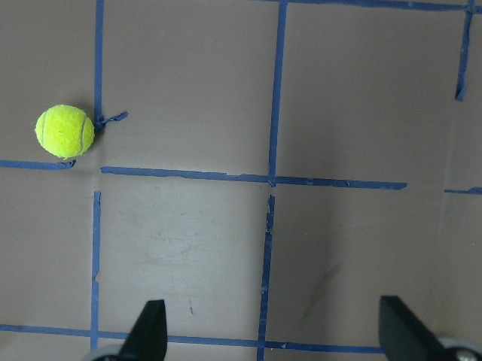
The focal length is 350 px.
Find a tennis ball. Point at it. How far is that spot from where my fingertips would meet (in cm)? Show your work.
Where the fingertips would meet: pixel (270, 306), depth: about 16.0 cm
Tennis ball: pixel (64, 131), depth: about 41.5 cm
Ahead = object depth - fingertip depth = 41.5 - 16.0 = 25.5 cm
Right of the fingertips: about -22.5 cm
Down from the fingertips: about -11.7 cm
Distance = sqrt(ahead^2 + right^2 + down^2) = sqrt(25.5^2 + (-22.5)^2 + (-11.7)^2) = 36.0 cm
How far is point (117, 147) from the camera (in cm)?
47.4
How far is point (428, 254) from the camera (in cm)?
48.7
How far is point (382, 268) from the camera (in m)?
0.49
